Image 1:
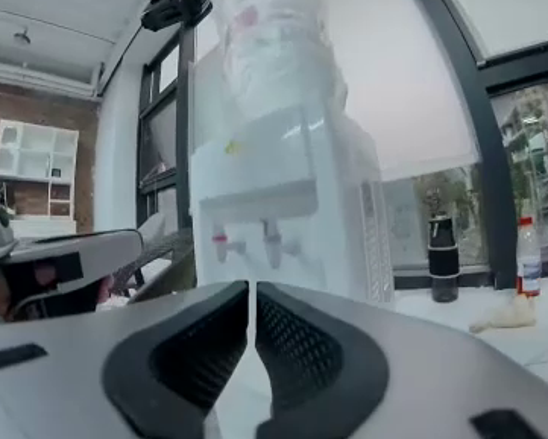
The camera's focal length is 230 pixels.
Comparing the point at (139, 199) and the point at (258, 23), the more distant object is the point at (139, 199).
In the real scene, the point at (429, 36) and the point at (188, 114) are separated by one hundred sixty-one centimetres, point to point.
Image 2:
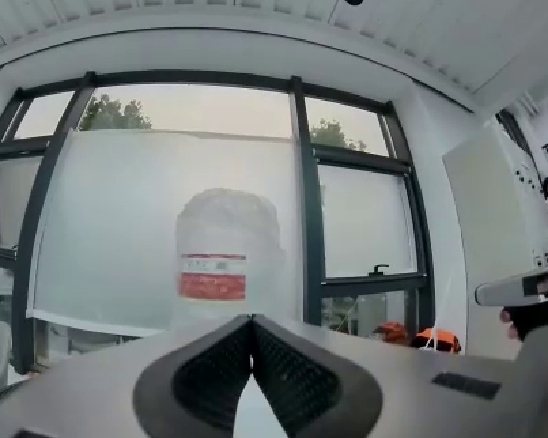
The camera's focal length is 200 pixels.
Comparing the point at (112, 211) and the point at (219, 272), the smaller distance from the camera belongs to the point at (219, 272).
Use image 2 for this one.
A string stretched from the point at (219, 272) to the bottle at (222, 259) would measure three centimetres.
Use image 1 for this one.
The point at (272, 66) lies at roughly thirty-six centimetres from the camera.
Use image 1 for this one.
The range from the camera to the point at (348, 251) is twenty-six centimetres.
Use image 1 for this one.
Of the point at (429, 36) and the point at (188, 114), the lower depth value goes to the point at (429, 36).
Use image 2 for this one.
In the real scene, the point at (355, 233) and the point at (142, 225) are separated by one hundred twenty-four centimetres, point to point.
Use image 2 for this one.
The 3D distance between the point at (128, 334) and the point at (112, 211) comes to sixty-nine centimetres.
